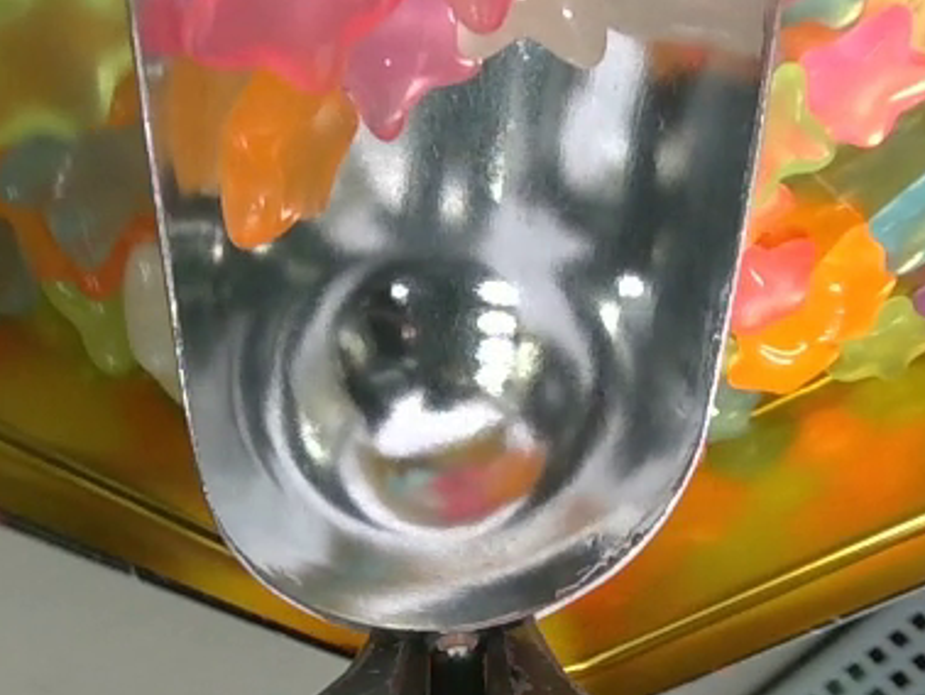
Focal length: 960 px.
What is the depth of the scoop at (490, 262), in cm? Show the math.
Physical span ≈ 5.9 cm
Edge pixels: (168, 272), (738, 256)
Apparent span = √((738 − 168)² + (272 − 256)²) = 570 px
Distance = focal length × physical span / apparent span = 960 × 5.9 / 570 = 9.9 cm
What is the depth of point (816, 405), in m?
0.202
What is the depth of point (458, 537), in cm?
11.0
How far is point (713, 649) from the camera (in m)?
0.191
